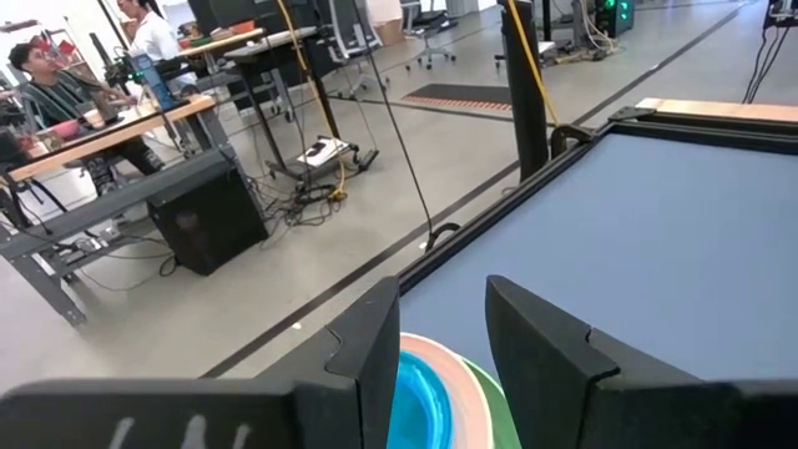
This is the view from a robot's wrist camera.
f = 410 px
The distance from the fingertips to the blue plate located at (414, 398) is 0.24 m.
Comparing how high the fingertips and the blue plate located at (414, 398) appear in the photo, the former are higher.
